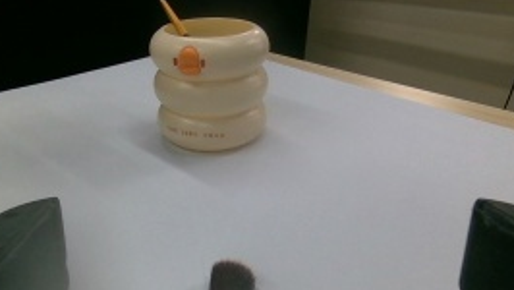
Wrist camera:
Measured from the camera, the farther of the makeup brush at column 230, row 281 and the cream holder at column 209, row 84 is the cream holder.
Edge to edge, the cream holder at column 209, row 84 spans 9.9 cm.
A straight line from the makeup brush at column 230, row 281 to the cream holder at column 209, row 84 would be 17.7 cm long.
